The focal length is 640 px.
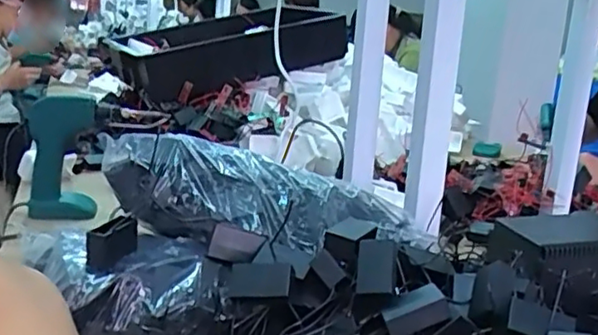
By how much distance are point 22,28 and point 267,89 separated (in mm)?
1312

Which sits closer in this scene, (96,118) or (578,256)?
(578,256)

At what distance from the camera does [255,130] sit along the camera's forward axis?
47.81 inches

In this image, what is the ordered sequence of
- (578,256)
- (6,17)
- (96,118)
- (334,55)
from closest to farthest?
(578,256), (96,118), (334,55), (6,17)

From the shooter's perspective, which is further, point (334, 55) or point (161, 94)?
point (334, 55)

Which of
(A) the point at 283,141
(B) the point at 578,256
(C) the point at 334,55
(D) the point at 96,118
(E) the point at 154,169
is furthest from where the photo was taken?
(C) the point at 334,55

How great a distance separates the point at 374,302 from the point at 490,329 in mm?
88

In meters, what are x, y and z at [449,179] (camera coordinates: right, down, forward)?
(0.241, 0.019, 1.019)

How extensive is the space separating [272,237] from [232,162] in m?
0.104

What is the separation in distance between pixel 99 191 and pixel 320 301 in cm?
71.6

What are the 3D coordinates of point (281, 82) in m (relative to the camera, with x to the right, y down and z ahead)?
(-0.039, -0.185, 1.385)

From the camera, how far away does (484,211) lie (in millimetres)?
973

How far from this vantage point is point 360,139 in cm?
99.0

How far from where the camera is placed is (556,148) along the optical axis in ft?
3.040

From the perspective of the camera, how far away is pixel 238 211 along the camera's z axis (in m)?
0.573

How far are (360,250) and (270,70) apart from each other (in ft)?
2.887

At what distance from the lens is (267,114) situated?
1.266 metres

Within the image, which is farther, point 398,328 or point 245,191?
point 245,191

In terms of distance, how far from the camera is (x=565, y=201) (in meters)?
0.931

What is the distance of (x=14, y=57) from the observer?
220.5 cm

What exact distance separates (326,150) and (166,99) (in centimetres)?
33.9

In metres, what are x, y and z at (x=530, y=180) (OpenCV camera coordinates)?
(0.347, 0.019, 0.956)

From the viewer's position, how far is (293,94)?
4.498 feet
